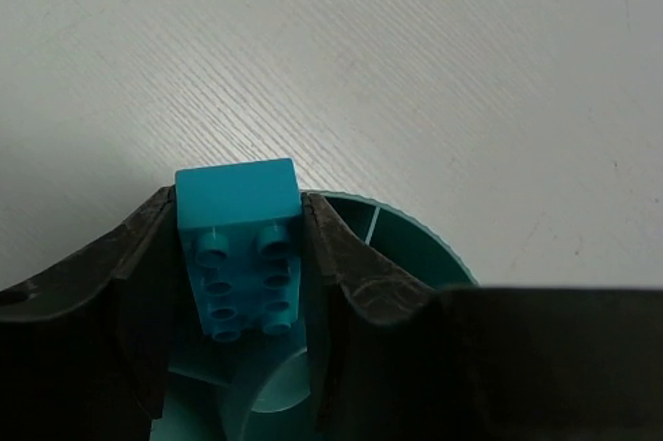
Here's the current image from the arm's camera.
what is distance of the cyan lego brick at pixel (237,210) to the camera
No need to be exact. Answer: ~0.14 m
